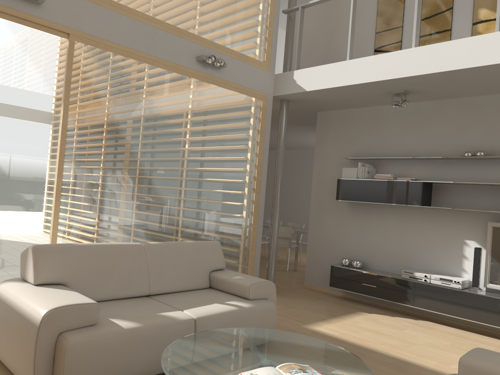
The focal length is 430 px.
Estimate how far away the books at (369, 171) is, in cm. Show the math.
Opposite edges: (370, 164), (370, 179)
Actual size ~ 19.4 cm
Size in the image = 179 - 164 = 15 px
Depth = focal length * actual size / size in the image = 430 * 19.4 / 15 = 556.1 cm
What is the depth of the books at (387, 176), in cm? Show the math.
Opposite edges: (374, 176), (397, 176)
Actual size ~ 29.3 cm
Size in the image = 397 - 374 = 23 px
Depth = focal length * actual size / size in the image = 430 * 29.3 / 23 = 547.8 cm
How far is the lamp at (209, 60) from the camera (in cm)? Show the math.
Opposite edges: (197, 56), (226, 65)
Actual size ~ 35.8 cm
Size in the image = sqrt((226 - 197)**2 + (65 - 56)**2) = 30 px
Depth = focal length * actual size / size in the image = 430 * 35.8 / 30 = 513.1 cm
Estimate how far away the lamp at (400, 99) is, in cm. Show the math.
Opposite edges: (391, 101), (409, 101)
Actual size ~ 20.8 cm
Size in the image = 409 - 391 = 18 px
Depth = focal length * actual size / size in the image = 430 * 20.8 / 18 = 496.9 cm
